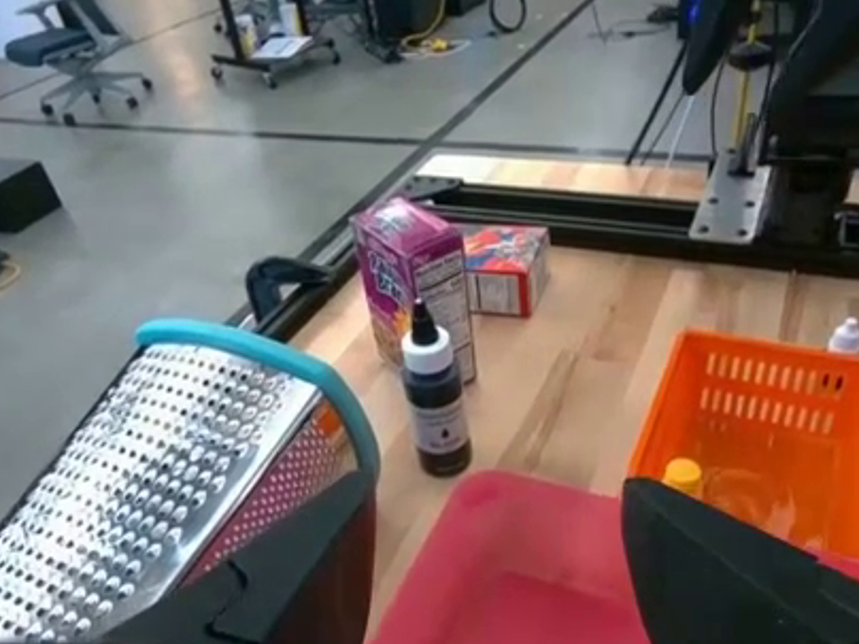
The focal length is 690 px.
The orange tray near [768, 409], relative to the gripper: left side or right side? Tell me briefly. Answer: Looks like right.
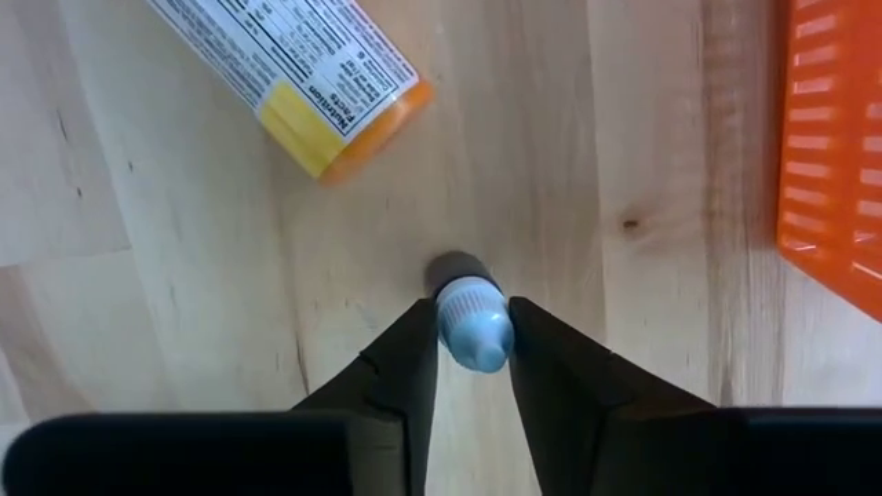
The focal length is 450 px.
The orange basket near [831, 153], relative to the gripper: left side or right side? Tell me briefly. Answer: Looks like right.
